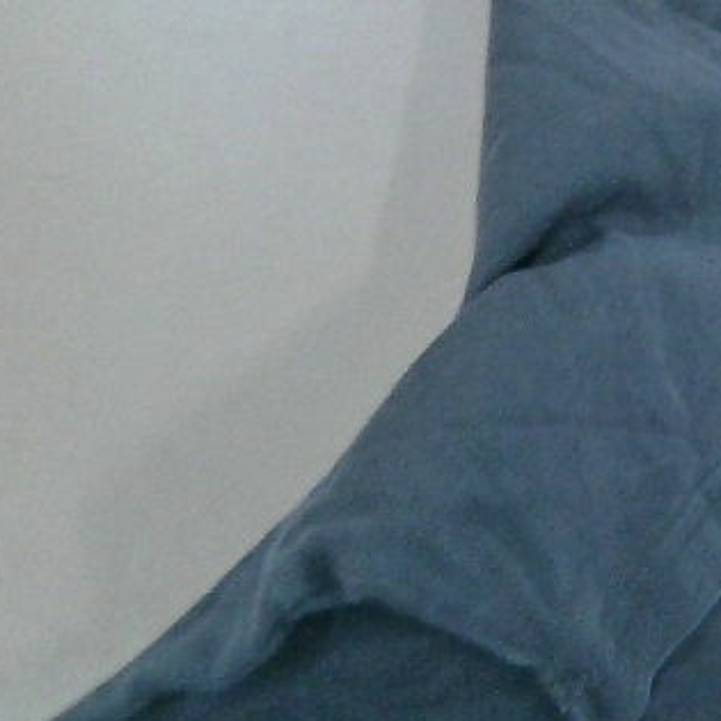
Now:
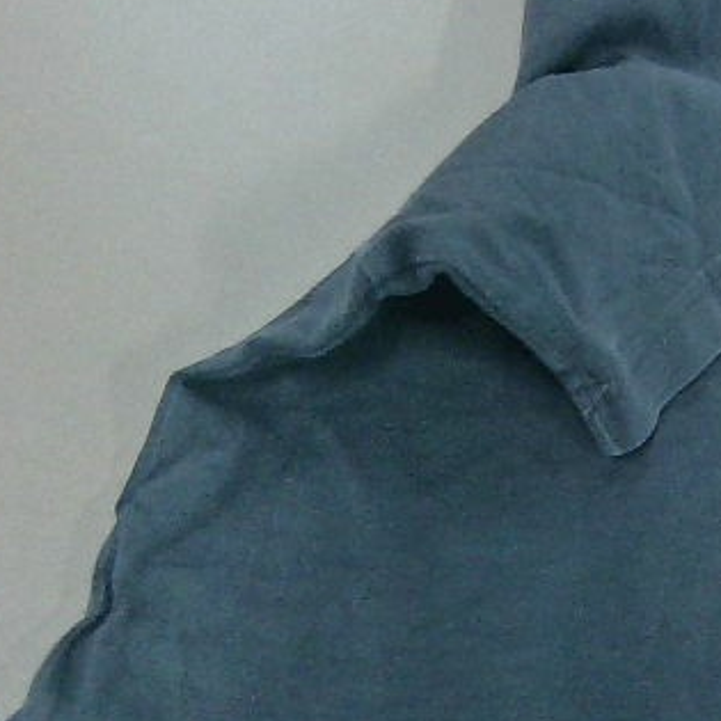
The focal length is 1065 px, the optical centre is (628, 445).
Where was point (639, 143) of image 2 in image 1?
[619, 344]
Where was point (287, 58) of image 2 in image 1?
[191, 262]
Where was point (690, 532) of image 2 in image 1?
out of view
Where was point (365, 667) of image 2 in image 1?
out of view
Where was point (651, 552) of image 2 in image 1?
out of view
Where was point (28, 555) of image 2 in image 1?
out of view
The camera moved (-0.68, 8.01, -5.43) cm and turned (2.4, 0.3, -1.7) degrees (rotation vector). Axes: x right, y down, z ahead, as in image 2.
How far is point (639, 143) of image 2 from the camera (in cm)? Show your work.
In image 1: (619, 344)
Lens distortion: small
Without the rotation = (619, 344) rotated by (-2.4, -0.3, 1.7) degrees = (616, 389)
Parallax in y = 389 - 143 = 246 px
Pixels from centre = 389 - 445 = -56 px
Depth = (focal length × move down - pixels from centre × move ahead) / parallax = (1065 × 8.01 - (-56) × (-5.43)) / 246 = (8530.65 - 304.08) / 246 = 8226.57 / 246 = 33.4 cm
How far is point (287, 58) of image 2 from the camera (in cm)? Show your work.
In image 1: (191, 262)
Lens distortion: small
Without the rotation = (191, 262) rotated by (-2.4, -0.3, 1.7) degrees = (192, 294)
Parallax in y = 294 - 58 = 236 px
Pixels from centre = 294 - 445 = -151 px
Depth = (focal length × move down - pixels from centre × move ahead) / parallax = (1065 × 8.01 - (-151) × (-5.43)) / 236 = (8530.65 - 819.93) / 236 = 7710.72 / 236 = 32.7 cm
